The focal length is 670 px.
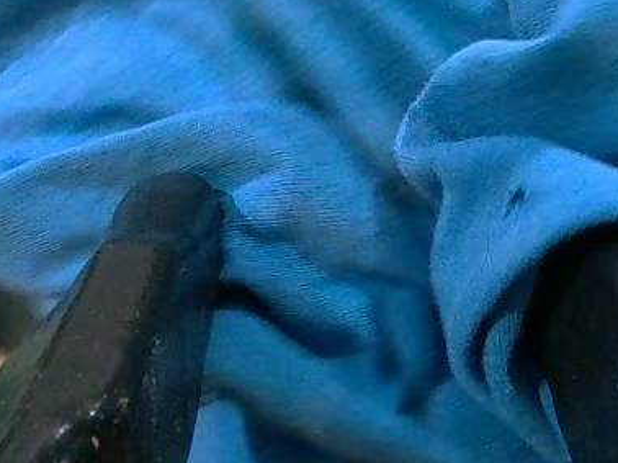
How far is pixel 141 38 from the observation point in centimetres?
11.1

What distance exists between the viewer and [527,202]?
7.2 centimetres

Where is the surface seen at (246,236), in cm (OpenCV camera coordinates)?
(-1.0, 0.1, 10.0)

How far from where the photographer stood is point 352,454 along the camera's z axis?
100 mm

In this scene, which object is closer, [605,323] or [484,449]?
[605,323]

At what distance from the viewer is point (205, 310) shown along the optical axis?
0.287 feet

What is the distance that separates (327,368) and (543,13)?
58 mm

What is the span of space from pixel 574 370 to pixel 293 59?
59mm

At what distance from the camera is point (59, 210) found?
0.352ft

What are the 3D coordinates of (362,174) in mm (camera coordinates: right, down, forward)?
(8, -9, 99)

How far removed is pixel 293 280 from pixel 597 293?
4.5cm

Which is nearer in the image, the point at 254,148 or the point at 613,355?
the point at 613,355

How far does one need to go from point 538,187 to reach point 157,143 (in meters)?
0.057

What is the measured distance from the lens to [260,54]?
0.104 metres

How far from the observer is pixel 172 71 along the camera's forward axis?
0.350ft

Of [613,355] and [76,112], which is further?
[76,112]

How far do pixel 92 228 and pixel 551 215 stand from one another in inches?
2.79

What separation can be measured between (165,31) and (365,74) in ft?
0.118

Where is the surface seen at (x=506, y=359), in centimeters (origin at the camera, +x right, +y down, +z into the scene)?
(2.3, 1.5, 7.7)

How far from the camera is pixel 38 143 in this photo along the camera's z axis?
0.372 ft

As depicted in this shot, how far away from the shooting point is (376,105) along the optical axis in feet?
0.323
